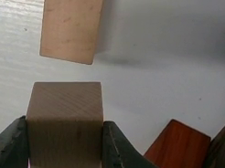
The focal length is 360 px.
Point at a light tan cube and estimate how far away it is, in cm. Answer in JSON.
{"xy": [65, 125], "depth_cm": 13.7}
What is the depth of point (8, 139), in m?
0.118
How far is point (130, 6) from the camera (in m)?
0.193
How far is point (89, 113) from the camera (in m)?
0.139
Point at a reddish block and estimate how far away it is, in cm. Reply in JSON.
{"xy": [177, 151], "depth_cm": 22.0}
